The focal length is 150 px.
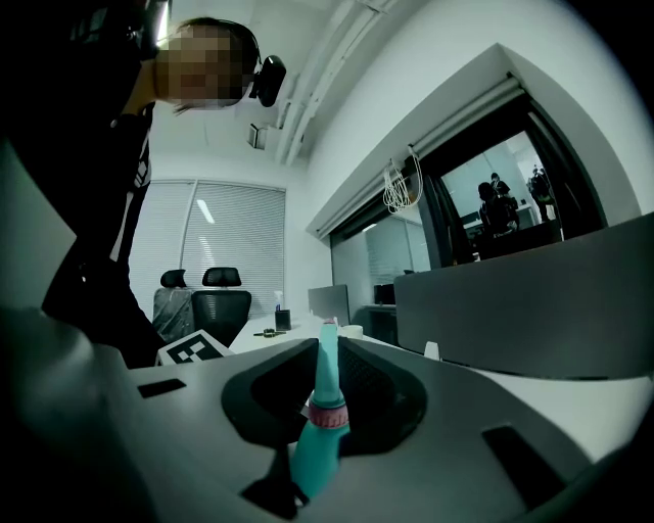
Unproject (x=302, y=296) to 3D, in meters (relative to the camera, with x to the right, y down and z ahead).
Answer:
(-0.318, 0.360, 1.780)

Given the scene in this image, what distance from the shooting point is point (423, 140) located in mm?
632

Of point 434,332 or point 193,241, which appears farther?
point 193,241

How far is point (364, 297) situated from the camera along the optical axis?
6.441ft

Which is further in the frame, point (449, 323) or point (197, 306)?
point (197, 306)

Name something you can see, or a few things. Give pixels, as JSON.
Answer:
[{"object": "pink collar", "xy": [328, 413]}]

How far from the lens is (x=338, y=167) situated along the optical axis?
45.06 inches

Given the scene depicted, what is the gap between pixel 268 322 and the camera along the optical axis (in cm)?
112.5

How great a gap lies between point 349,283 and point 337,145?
152.4 centimetres

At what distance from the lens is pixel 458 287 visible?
0.292m

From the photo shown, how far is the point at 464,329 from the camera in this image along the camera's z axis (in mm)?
270

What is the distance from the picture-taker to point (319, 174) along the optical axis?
1.559 meters

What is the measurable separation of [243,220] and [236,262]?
0.496 m

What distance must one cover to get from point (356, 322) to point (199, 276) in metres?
1.874

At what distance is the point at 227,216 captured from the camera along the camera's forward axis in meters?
1.548

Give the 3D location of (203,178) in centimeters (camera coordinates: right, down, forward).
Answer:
(-154.9, -107.8, 144.7)

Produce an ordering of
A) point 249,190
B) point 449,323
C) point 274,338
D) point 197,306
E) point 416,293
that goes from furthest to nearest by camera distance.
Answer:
1. point 249,190
2. point 197,306
3. point 274,338
4. point 416,293
5. point 449,323

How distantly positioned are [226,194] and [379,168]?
1.719 meters
